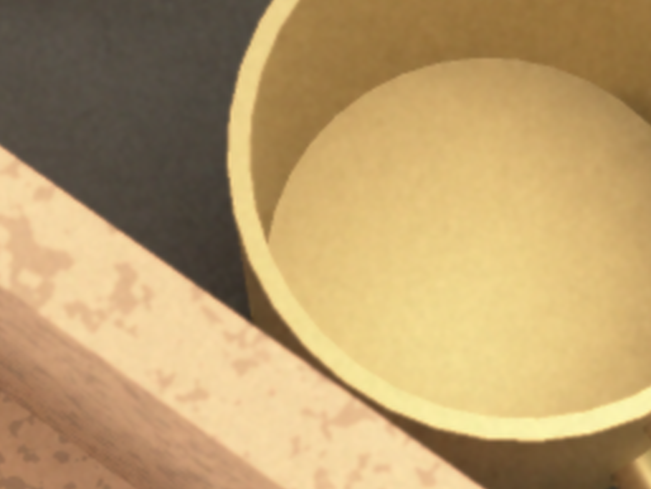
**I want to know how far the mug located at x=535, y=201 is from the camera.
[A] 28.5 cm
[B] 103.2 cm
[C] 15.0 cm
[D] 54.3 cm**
[D] 54.3 cm

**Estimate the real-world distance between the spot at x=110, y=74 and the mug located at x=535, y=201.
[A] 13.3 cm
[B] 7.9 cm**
[B] 7.9 cm

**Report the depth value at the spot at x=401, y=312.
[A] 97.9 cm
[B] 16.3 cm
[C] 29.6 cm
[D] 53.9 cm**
[D] 53.9 cm

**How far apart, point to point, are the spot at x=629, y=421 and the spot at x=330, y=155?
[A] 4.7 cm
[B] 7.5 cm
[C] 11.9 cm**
[C] 11.9 cm

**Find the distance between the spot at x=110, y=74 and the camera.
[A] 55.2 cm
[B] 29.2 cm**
[A] 55.2 cm

